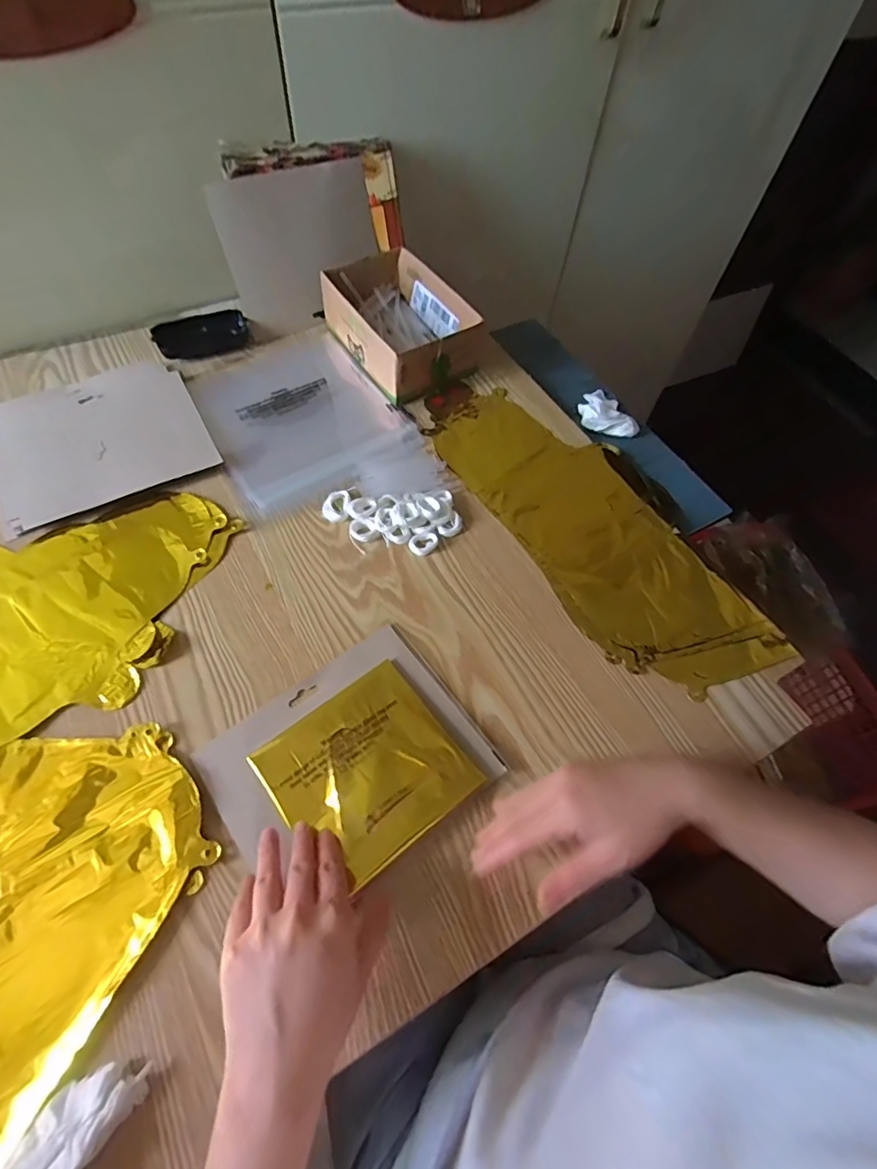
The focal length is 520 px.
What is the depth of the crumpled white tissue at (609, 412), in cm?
65.0
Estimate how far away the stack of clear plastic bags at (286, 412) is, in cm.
61.7
